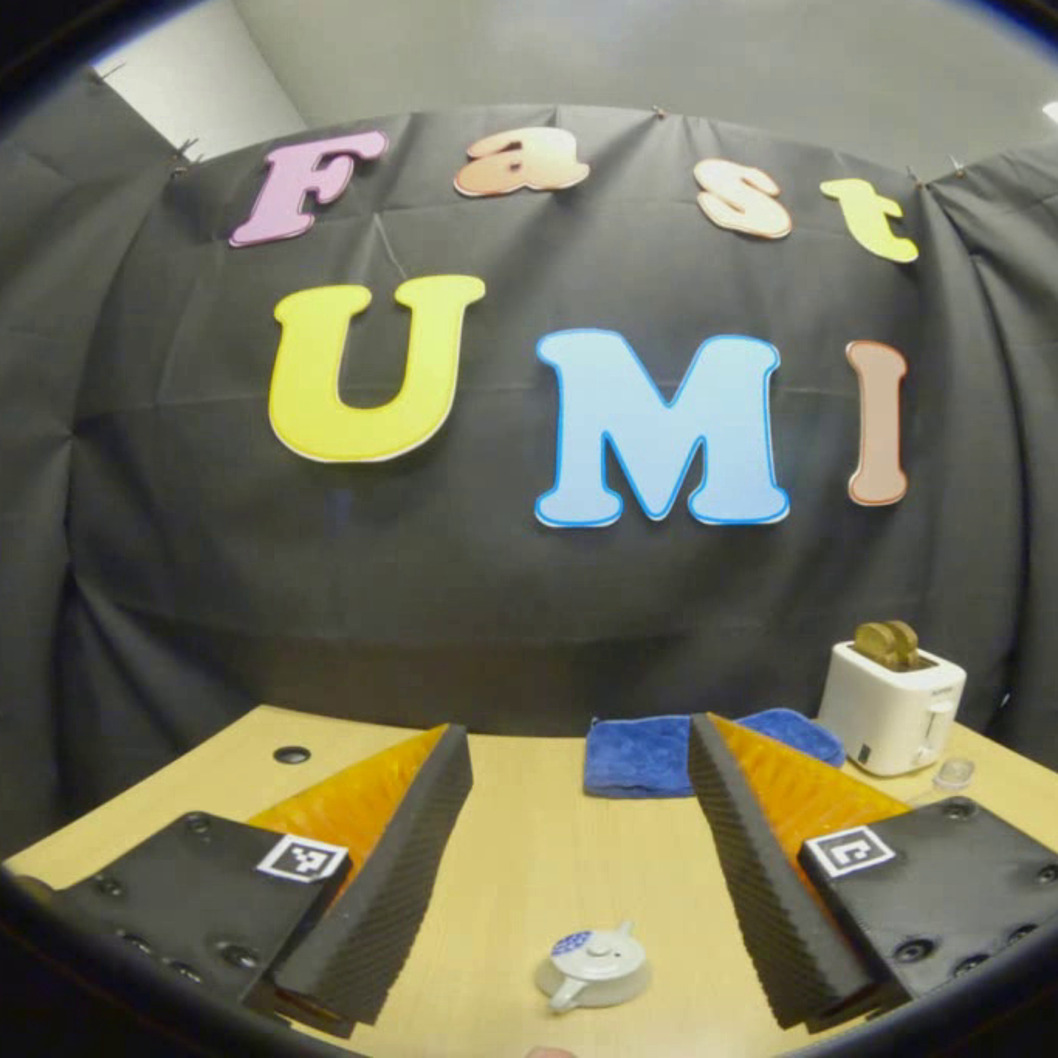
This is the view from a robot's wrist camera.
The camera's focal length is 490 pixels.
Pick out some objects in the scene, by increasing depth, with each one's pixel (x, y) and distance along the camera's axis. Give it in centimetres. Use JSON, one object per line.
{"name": "white toaster", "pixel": [888, 722], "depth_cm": 49.9}
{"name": "blue towel", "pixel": [634, 758], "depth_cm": 60.7}
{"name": "yellow letter U", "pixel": [309, 415], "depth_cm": 65.0}
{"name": "blue letter M", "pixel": [719, 408], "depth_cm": 69.5}
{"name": "brown letter I", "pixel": [879, 479], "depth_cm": 73.5}

